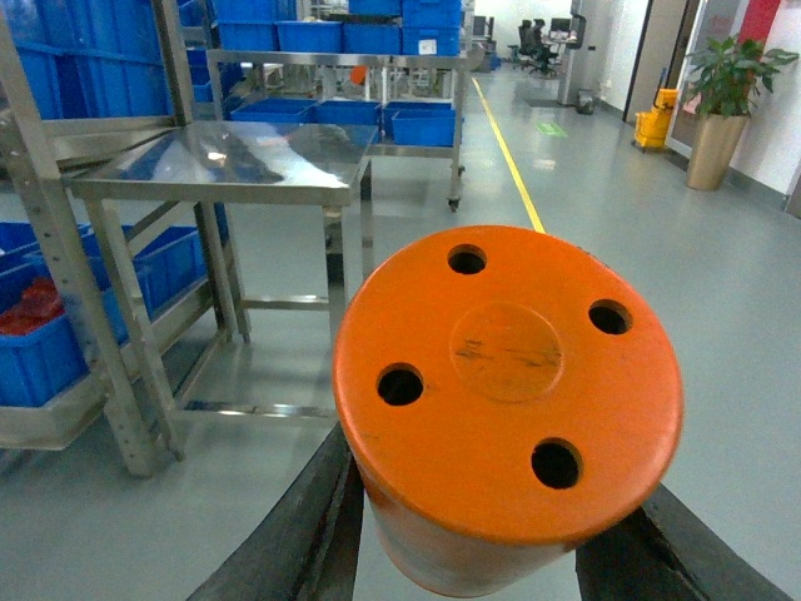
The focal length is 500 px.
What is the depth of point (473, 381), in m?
0.064
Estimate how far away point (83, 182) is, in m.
0.955
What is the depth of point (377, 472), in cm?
6.4
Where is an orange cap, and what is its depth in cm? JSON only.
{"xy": [507, 406], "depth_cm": 6.3}
